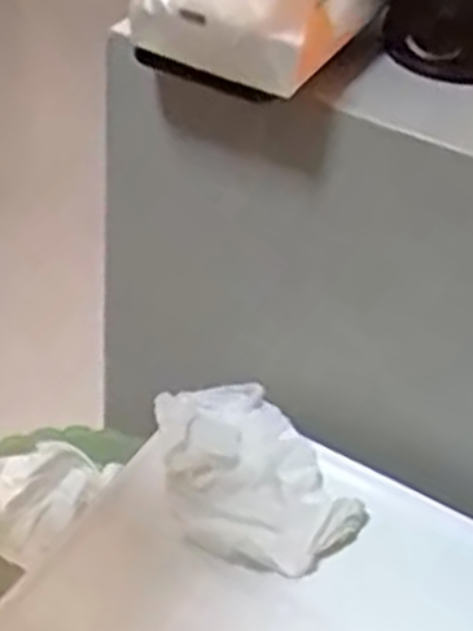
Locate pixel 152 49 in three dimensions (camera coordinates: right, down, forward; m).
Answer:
(-0.041, -0.125, 0.489)

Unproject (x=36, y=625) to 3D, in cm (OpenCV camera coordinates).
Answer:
(-12.9, 20.0, 61.7)

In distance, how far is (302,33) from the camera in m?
0.448

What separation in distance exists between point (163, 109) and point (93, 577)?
0.963 feet

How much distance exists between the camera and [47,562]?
62.9cm

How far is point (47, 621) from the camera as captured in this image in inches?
24.30

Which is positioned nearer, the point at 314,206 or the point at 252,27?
the point at 252,27

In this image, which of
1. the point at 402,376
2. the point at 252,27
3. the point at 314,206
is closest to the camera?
the point at 252,27

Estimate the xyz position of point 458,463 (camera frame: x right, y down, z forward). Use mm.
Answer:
(126, 86, 579)

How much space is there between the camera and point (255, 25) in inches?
17.81

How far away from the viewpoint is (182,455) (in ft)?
1.768

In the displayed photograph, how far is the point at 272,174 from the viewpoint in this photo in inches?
20.20

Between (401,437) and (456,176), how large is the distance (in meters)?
0.177

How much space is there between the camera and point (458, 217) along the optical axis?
492 mm

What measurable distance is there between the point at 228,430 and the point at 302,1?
0.781 feet

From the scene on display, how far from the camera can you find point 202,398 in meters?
0.587

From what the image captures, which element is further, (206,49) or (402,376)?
(402,376)

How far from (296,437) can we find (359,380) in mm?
50

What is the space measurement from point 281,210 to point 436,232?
2.99 inches

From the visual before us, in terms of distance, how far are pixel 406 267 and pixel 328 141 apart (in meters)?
0.081

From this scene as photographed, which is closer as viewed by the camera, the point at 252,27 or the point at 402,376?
the point at 252,27

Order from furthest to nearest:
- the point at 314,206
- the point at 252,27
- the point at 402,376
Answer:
the point at 402,376 > the point at 314,206 > the point at 252,27

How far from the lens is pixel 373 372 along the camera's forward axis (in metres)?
0.582
